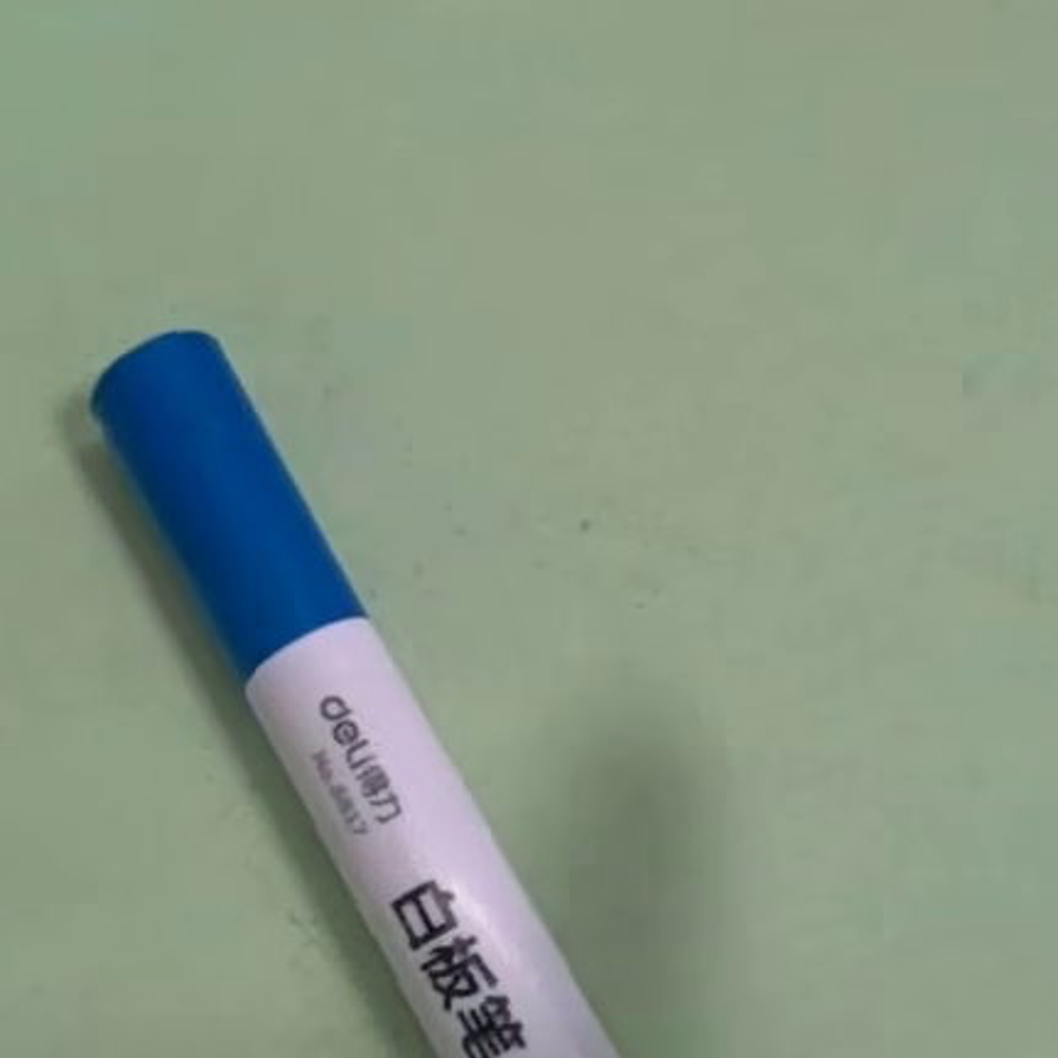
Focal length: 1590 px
> Please compare the blue cap and the green tray and say which is nearer to the camera.
The blue cap
> Could a parallel gripper set to 2.7 centimetres close around the blue cap?
Yep
> How far does the green tray located at (897, 224) sit from the blue cap located at (187, 438)?
~9.7 centimetres
